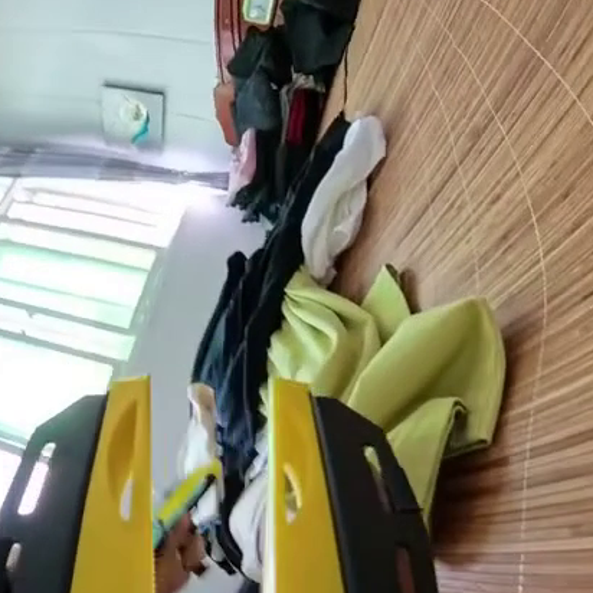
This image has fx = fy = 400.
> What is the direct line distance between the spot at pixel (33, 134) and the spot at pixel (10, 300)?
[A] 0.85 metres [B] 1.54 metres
[B]
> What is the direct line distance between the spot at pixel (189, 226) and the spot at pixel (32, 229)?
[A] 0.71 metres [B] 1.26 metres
[B]
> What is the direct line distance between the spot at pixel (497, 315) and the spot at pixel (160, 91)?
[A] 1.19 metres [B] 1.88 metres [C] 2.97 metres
[C]
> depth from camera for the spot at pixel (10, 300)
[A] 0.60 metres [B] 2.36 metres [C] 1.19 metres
[B]
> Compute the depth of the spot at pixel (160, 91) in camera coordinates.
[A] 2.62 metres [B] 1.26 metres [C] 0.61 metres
[A]
